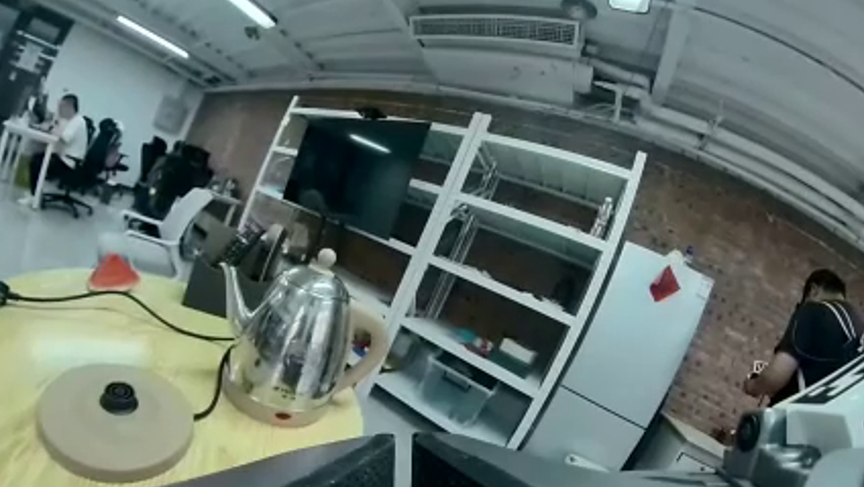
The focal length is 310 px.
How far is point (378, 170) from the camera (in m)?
1.82
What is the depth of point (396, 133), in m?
1.76
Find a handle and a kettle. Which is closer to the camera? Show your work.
Handle: pixel (361, 318), depth: about 42.6 cm
Kettle: pixel (288, 359), depth: about 35.0 cm
Depths: 35.0 < 42.6
Answer: kettle
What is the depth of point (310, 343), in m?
0.36
